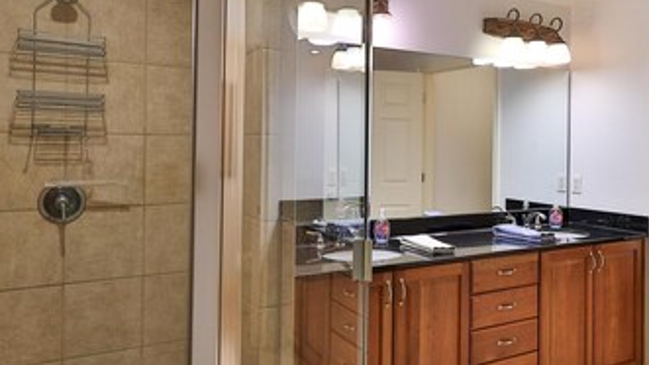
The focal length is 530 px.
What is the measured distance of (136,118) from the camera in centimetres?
189

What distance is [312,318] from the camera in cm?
172

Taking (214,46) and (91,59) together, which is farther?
(91,59)

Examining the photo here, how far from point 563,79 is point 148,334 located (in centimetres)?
284

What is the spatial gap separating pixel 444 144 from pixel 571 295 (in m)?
1.04

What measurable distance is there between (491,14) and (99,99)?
229 centimetres

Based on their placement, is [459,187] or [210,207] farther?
[459,187]

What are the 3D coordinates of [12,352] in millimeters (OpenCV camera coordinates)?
(-1082, 584, 1969)

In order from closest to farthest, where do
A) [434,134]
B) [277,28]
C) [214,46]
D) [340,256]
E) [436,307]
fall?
[214,46], [277,28], [340,256], [436,307], [434,134]

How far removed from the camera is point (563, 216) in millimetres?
3325

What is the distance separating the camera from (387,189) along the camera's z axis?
2801 mm

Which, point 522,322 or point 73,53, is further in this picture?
point 522,322

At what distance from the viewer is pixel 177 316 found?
1.27 metres

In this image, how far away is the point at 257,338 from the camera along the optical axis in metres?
1.21

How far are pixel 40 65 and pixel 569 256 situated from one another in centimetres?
256

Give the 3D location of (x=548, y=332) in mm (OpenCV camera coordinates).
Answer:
(1147, 758, 2686)

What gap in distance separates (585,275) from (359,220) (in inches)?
64.6

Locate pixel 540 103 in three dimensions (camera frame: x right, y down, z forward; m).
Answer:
(1.40, -0.52, 3.28)

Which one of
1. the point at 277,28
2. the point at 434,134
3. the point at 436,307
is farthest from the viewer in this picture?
the point at 434,134

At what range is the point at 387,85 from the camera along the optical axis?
9.19ft

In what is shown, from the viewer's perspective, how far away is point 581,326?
110 inches

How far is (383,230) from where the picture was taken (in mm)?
2659

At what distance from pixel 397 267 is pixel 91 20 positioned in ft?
4.96
